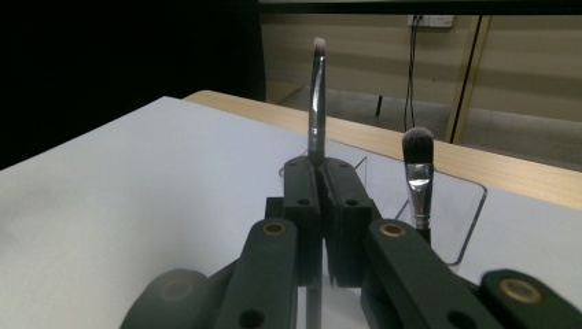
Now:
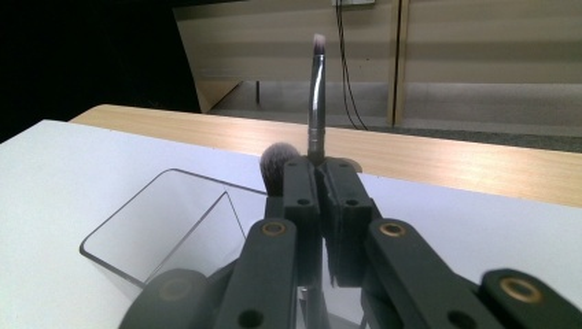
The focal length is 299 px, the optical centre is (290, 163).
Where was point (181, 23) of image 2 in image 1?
[264, 27]
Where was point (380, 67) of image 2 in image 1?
[446, 90]
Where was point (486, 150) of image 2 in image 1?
[554, 171]
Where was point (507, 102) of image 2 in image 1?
[581, 142]
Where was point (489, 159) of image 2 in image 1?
[556, 179]
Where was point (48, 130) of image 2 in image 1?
[166, 104]
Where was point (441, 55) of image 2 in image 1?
[513, 85]
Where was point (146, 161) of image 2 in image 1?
[253, 138]
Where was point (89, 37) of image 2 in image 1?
[190, 32]
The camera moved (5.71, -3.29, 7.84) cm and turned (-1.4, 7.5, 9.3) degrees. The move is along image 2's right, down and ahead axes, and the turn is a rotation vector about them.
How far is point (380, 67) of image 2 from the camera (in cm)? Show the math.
Same point in image 1: (446, 90)
Lens distortion: small
Without the rotation = (446, 90) rotated by (1.4, -7.5, -9.3) degrees = (387, 66)
Parallax in x = 387 - 380 = 7 px, too small to triangulate
Depth ≈ 133.3 cm
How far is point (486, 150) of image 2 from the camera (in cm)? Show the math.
Same point in image 1: (554, 171)
Lens distortion: small
Without the rotation = (554, 171) rotated by (1.4, -7.5, -9.3) degrees = (489, 128)
Parallax in y = 128 - 150 = -22 px
Pixels from centre = 128 - 163 = -35 px
Depth = (focal length × move down - pixels from centre × move ahead) / parallax = (299 × (-3.29) - (-35) × 7.84) / (-22) = (-983.71 - (-274.4)) / (-22) = -709.31 / (-22) = 32.2 cm
